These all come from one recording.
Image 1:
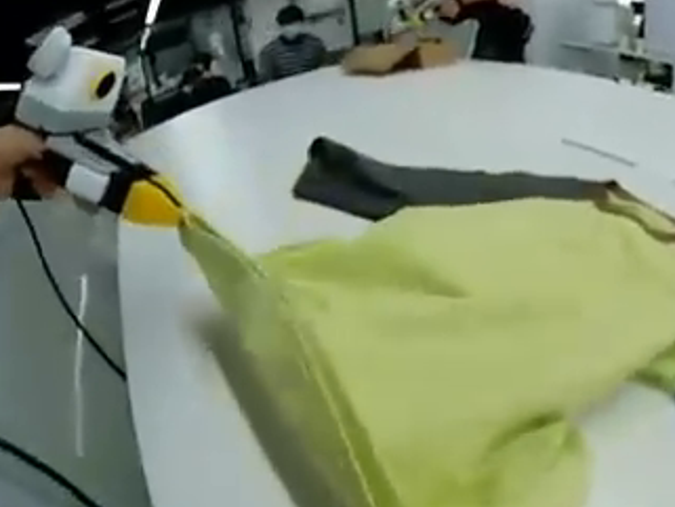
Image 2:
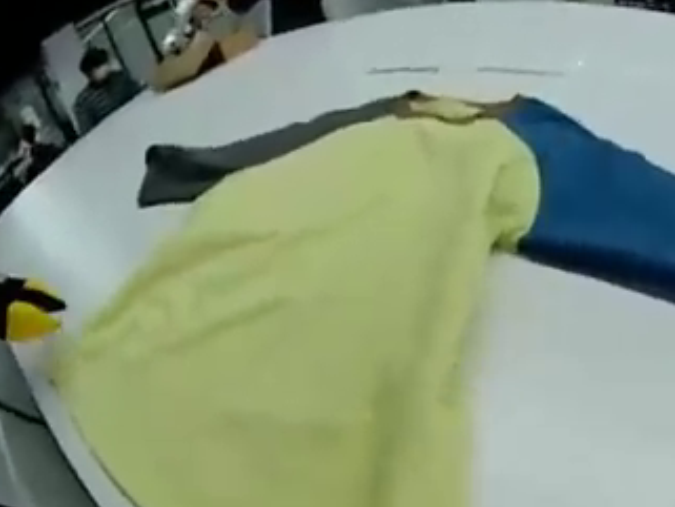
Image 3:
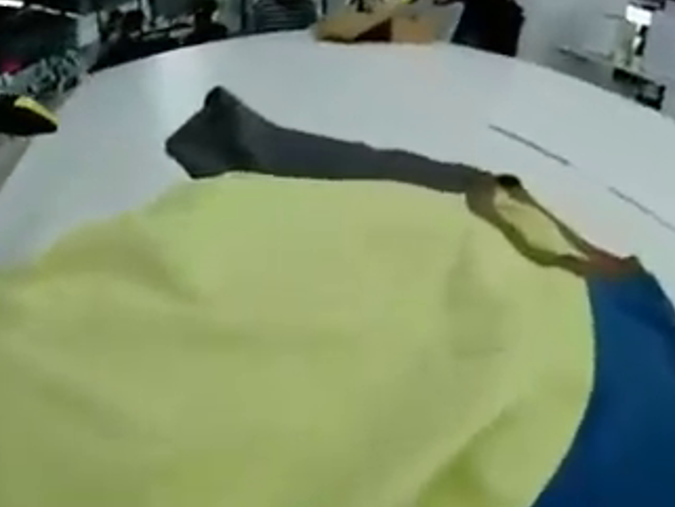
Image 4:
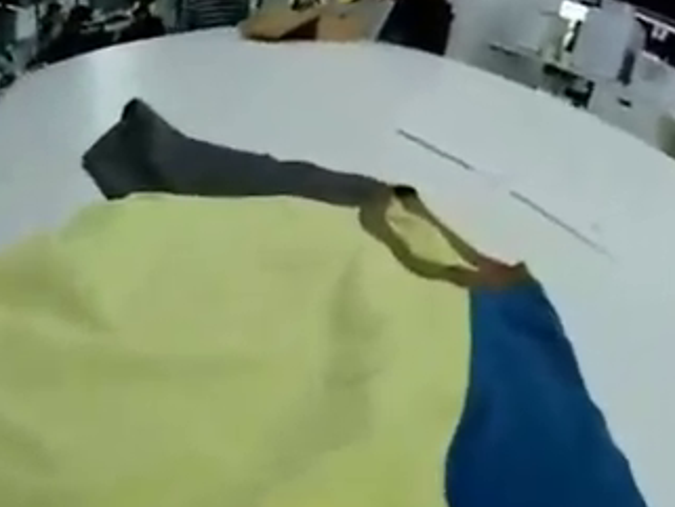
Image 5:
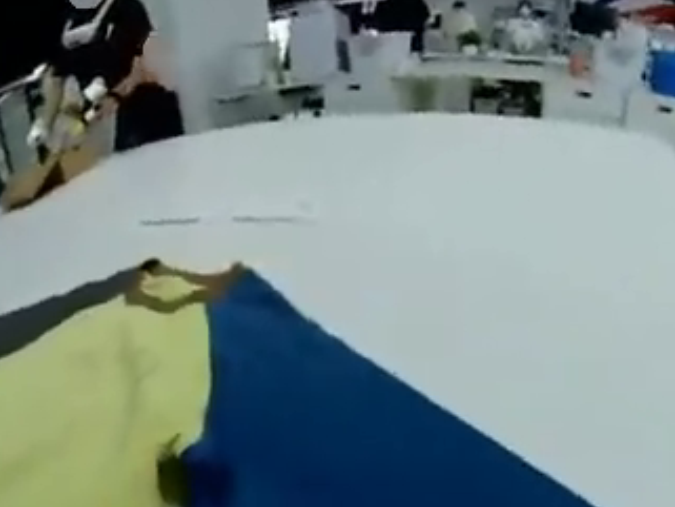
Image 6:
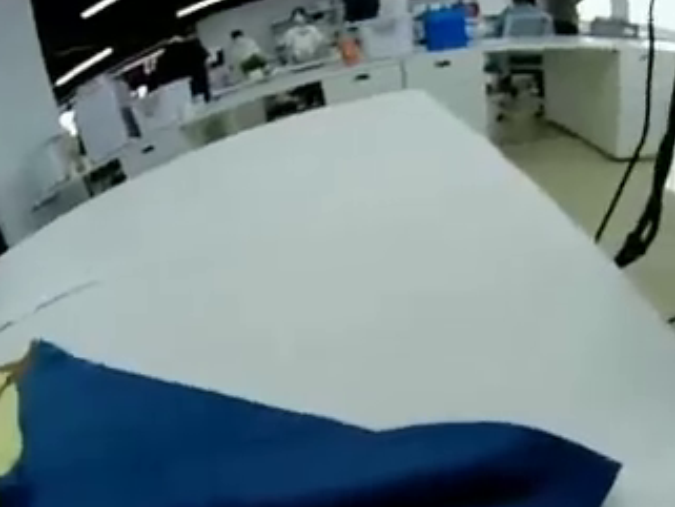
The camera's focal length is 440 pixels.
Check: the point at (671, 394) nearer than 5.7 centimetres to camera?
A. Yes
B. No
B
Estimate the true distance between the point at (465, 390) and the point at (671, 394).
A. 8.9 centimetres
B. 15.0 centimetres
A
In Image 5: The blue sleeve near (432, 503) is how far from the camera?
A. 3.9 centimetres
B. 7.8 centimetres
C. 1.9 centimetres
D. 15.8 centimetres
D
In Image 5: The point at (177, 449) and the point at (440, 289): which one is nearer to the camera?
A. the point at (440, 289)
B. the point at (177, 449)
B
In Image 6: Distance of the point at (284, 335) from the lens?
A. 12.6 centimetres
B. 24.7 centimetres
B
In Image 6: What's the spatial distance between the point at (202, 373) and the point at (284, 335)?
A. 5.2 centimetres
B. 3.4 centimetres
A
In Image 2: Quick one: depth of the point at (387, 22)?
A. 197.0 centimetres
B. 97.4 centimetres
B
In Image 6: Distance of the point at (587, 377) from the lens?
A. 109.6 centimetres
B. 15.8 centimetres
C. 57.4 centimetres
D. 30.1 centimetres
B
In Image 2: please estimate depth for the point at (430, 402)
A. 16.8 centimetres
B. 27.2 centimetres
A
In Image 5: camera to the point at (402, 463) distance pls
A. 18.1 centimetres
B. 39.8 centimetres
A
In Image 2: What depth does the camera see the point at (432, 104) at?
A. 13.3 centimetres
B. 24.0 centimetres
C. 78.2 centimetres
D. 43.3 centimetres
D
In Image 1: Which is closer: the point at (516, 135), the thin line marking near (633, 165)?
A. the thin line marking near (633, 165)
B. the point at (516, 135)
A
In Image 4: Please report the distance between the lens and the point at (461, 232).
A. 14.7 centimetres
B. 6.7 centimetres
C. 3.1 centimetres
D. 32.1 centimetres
D
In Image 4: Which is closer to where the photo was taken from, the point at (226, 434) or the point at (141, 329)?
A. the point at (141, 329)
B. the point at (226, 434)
B
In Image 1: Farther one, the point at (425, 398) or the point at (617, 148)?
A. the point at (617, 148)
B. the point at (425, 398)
A
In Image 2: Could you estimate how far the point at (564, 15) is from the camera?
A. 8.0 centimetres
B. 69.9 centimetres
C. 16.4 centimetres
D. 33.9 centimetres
B
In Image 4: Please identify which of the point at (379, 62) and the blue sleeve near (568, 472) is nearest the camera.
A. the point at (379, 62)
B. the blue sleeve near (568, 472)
B
